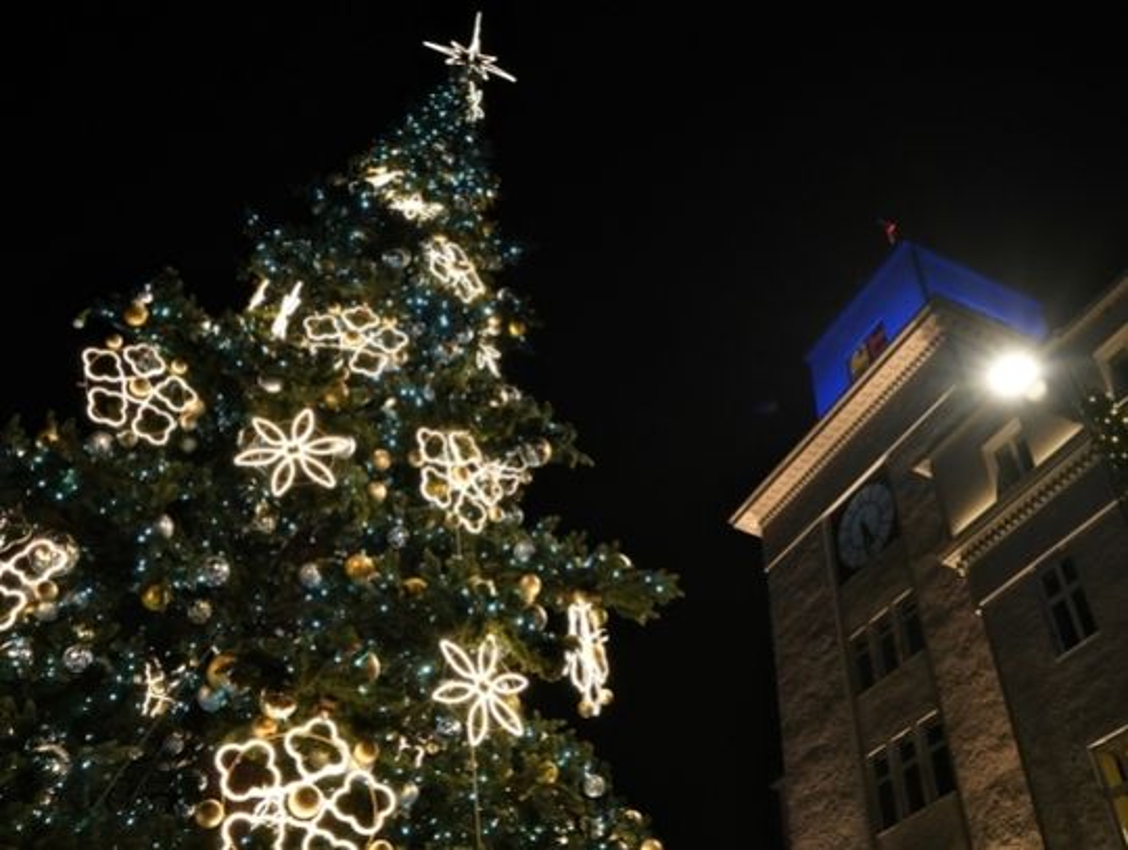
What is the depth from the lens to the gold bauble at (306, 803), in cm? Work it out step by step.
Edge pixels: (285, 803), (322, 803)
Actual size across the line of sight ≈ 20.6 cm
Apparent size = 322 - 285 = 37 px
Focal length ≈ 1030 px
Depth = focal length * actual size / apparent size = 1030 * 20.6 / 37 = 573.5 cm
